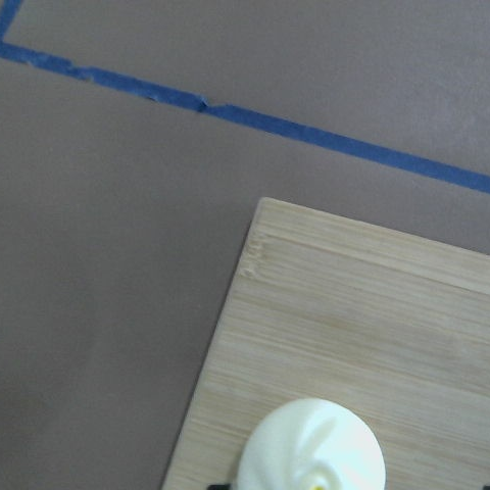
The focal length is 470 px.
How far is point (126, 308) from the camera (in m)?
0.235
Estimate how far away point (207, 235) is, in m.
0.244
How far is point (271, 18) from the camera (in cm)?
27.6
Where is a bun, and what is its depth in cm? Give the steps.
Pixel: (312, 449)
Endpoints: (246, 444), (378, 444)
Span in pixels = 378 − 246 = 132 px
Actual span ≈ 5.3 cm
Depth = focal length × actual span / span in pixels = 470 × 5.3 / 132 = 18.9 cm
